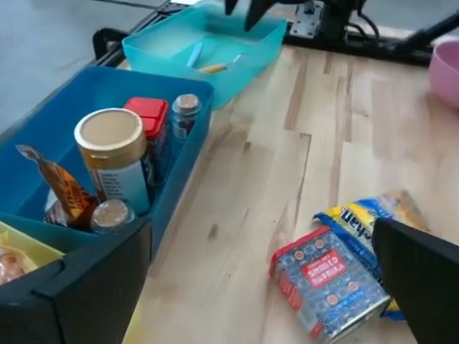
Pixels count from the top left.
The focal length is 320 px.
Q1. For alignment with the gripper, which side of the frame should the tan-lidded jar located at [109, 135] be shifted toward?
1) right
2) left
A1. 1)

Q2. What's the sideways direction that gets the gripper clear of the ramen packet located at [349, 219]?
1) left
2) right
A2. 1)

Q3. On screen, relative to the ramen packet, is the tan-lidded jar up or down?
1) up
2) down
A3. 1)

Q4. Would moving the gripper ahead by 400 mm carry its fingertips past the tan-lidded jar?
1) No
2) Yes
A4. 2)

